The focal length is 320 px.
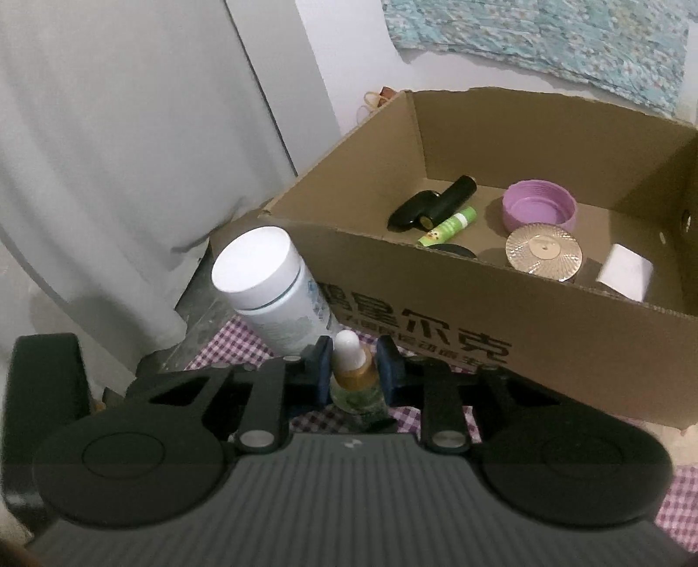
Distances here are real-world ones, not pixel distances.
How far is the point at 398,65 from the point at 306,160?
1.960 ft

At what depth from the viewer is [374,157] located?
0.28m

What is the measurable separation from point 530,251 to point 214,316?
973 mm

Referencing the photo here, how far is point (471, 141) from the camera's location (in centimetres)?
30.0

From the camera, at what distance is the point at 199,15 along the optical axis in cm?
72.0

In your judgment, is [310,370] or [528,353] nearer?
[310,370]

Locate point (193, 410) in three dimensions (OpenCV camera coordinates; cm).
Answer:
(-3.6, 3.2, 6.1)

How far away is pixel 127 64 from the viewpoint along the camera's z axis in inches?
24.91

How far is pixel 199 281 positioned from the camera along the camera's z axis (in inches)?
43.16

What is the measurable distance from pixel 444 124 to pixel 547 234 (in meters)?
0.17

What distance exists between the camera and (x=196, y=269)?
43.49 inches

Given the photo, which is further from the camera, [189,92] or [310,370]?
[189,92]

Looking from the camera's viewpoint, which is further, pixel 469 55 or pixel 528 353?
pixel 469 55

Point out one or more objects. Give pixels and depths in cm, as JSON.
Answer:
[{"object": "open cardboard box", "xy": [436, 313], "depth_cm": 16.8}, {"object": "white block", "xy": [625, 271], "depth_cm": 17.3}, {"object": "purple lid", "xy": [539, 204], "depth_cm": 27.1}, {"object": "green stick", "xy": [447, 224], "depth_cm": 27.0}, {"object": "small dropper bottle", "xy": [356, 380], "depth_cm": 12.8}, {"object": "black tube", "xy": [452, 200], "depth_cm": 29.3}]

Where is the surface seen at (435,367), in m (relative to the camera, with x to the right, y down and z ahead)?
(0.024, 0.029, 0.091)

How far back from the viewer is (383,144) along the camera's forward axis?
281 millimetres

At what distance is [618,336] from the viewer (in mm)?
102

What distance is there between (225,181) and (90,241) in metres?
0.53
